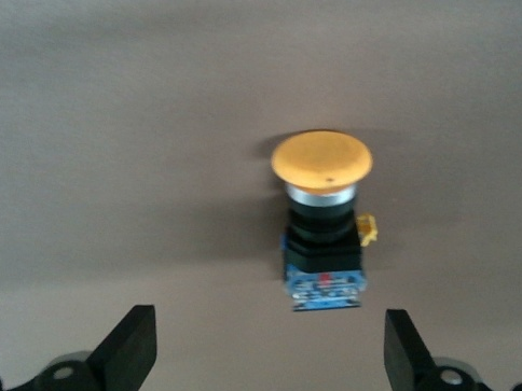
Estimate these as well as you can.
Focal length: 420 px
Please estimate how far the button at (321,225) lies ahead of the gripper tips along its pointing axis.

about 1.2cm

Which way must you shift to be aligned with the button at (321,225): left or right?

right

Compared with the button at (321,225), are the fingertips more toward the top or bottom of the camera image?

bottom

